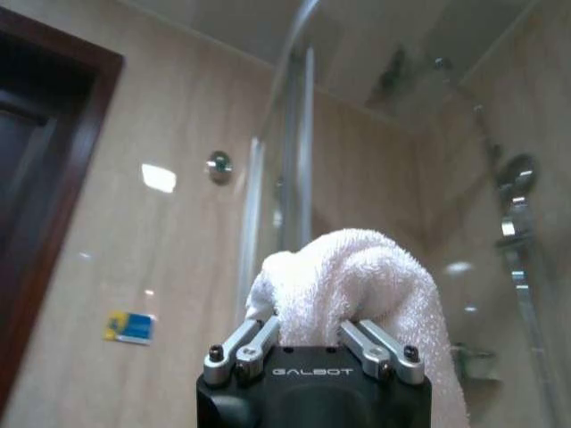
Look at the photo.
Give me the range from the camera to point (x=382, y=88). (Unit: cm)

133.3 centimeters or so.

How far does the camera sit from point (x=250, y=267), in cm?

I'd estimate 89.6 centimeters.

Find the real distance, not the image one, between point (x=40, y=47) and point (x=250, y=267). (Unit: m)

0.844 meters or so.

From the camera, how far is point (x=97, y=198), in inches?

Approximately 33.6 inches.

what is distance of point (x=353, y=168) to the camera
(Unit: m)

It's 1.277 meters away.

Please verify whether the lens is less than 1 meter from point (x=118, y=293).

Yes.

